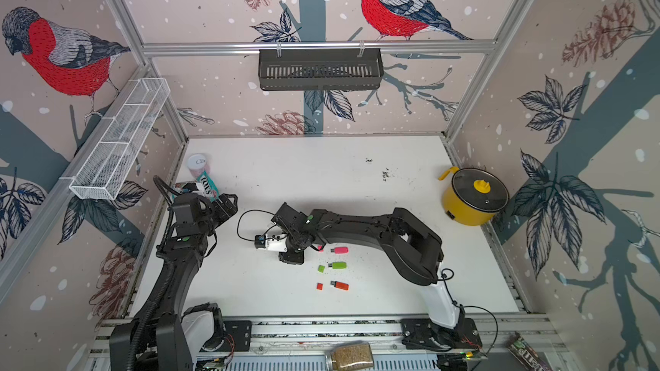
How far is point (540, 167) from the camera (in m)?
0.76
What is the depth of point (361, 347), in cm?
68.8
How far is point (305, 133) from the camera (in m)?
1.27
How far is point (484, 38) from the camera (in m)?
0.94
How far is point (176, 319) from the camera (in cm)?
41.8
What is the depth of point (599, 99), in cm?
59.6
